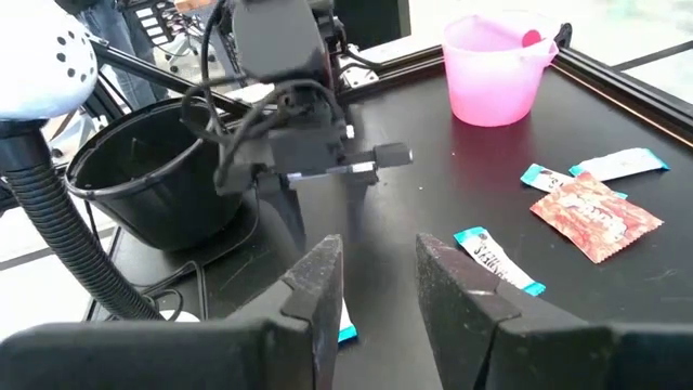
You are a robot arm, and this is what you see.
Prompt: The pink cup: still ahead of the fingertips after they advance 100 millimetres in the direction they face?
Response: Yes

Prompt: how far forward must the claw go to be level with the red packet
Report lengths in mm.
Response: 214

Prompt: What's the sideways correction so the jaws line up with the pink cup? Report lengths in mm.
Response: right by 170

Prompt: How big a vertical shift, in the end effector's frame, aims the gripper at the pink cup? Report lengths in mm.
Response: up by 47

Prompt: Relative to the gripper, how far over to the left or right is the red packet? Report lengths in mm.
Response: right by 241

